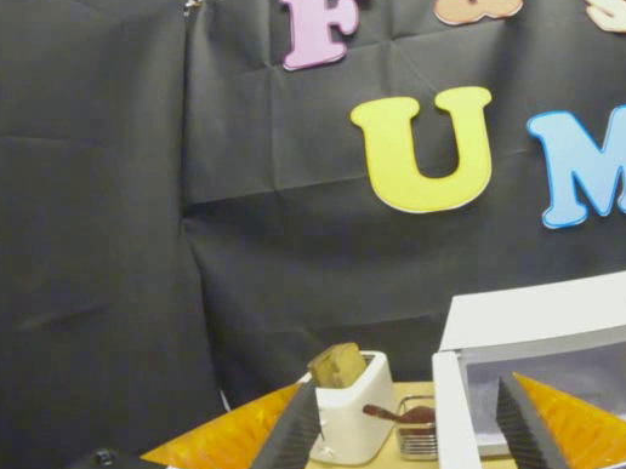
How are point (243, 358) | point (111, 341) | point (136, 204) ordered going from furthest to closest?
point (243, 358) > point (136, 204) > point (111, 341)

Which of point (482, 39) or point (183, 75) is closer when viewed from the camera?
point (482, 39)

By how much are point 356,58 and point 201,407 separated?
1.137 m

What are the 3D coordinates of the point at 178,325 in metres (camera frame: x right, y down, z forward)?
(-0.344, 0.256, 0.912)

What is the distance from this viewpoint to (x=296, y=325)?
0.950 m

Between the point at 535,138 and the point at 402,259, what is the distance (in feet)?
1.554

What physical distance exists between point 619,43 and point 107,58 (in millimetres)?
1409

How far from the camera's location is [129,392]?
2.488 feet

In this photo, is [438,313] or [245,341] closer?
[438,313]

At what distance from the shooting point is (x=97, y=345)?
72.9 centimetres

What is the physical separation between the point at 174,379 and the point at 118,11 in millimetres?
1123

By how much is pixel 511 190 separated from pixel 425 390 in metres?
0.571

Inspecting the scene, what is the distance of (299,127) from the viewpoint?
3.193 ft

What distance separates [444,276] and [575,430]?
0.810m

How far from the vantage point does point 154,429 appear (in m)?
0.778

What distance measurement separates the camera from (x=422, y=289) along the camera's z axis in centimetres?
87.1

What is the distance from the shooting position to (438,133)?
884 millimetres

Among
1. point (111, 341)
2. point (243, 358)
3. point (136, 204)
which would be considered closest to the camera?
point (111, 341)

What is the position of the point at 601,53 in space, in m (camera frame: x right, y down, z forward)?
(0.758, -0.565, 0.728)

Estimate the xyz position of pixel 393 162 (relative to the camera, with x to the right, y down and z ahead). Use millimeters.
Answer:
(190, -195, 900)

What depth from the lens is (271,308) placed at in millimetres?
964

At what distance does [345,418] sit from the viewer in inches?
21.49

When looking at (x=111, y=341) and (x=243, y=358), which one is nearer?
(x=111, y=341)
